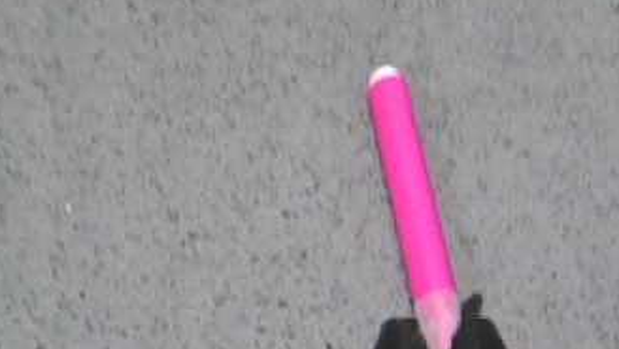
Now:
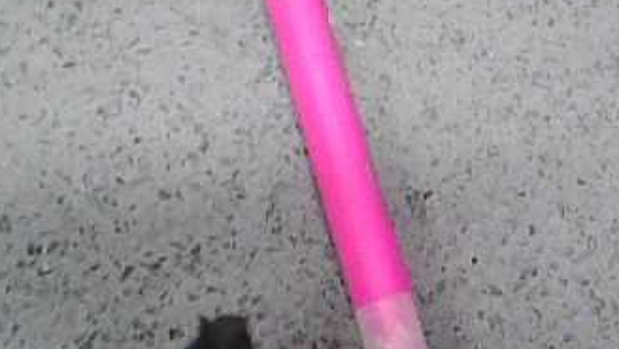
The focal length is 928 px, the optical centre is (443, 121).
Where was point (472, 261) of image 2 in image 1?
[505, 289]
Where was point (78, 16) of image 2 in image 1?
[241, 96]
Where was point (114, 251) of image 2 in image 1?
[247, 245]
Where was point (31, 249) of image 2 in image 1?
[191, 235]
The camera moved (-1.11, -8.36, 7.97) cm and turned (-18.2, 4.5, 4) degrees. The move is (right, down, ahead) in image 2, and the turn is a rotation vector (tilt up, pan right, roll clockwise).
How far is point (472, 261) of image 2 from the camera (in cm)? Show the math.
Match in image 1: (505, 289)
Lens distortion: small
With the camera's turn undone = (505, 289) rotated by (18.2, -4.5, -4) degrees = (432, -11)
Shift in y = -11 - 261 = -272 px
Pixels from centre = -11 - 121 = -132 px
Depth = (focal length · move down - pixels from centre · move ahead) / shift = (928 · (-8.36) - (-132) · 7.97) / (-272) = (-7758.08 - (-1052.04)) / (-272) = -6706.04 / (-272) = 24.7 cm
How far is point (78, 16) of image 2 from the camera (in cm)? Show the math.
Match in image 1: (241, 96)
Lens distortion: small
With the camera's turn undone = (241, 96) rotated by (18.2, -4.5, -4) degrees = (136, -197)
Shift in y = -197 - 16 = -213 px
Pixels from centre = -197 - 121 = -318 px
Depth = (focal length · move down - pixels from centre · move ahead) / shift = (928 · (-8.36) - (-318) · 7.97) / (-213) = (-7758.08 - (-2534.46)) / (-213) = -5223.62 / (-213) = 24.5 cm
